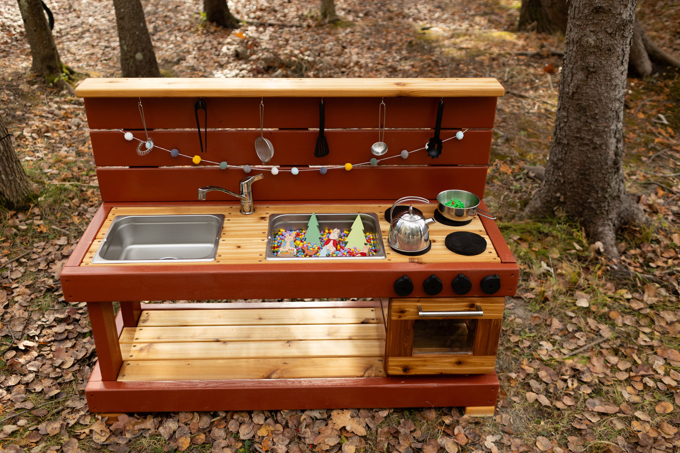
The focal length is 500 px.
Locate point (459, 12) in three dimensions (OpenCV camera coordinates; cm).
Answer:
(264, -474, 1105)

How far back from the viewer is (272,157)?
10.8 ft

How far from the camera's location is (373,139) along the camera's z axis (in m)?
3.28

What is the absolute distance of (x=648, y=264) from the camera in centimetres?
434

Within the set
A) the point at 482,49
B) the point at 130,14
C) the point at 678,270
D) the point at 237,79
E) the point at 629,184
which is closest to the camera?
the point at 237,79

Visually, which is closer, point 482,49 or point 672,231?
point 672,231

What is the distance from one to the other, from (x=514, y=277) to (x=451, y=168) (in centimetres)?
92

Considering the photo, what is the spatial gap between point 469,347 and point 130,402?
210 centimetres

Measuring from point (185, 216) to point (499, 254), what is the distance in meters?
1.98

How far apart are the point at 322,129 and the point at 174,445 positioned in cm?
209

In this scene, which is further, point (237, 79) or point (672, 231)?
point (672, 231)

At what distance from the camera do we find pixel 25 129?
5.71 meters

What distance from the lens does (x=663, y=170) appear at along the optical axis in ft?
18.1

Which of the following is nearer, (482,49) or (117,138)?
(117,138)

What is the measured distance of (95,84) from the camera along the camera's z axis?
303cm

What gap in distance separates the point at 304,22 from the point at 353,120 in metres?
8.06

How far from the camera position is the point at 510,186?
5.28m

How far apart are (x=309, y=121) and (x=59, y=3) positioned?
9.87 m

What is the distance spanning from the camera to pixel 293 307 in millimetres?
3779

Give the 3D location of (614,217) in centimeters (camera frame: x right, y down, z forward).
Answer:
(249, -9, 451)

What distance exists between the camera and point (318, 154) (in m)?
3.18

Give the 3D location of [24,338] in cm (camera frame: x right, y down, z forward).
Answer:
(-226, 81, 358)

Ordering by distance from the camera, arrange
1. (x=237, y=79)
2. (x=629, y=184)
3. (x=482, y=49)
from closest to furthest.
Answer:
(x=237, y=79) < (x=629, y=184) < (x=482, y=49)
